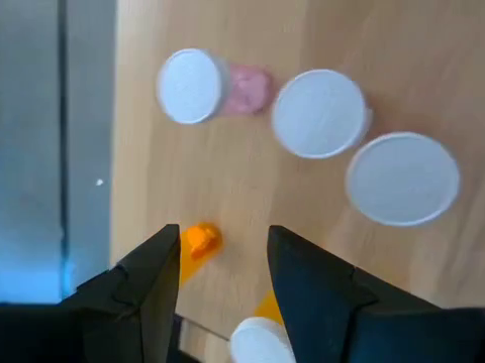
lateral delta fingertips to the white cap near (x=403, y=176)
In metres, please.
Right 0.045 m
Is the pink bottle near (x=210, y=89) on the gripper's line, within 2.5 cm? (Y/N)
N
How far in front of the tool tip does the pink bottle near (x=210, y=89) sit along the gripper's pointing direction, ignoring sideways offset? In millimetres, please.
20 mm
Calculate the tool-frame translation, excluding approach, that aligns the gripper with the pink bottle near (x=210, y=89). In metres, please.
Left 0.007 m, up 0.048 m
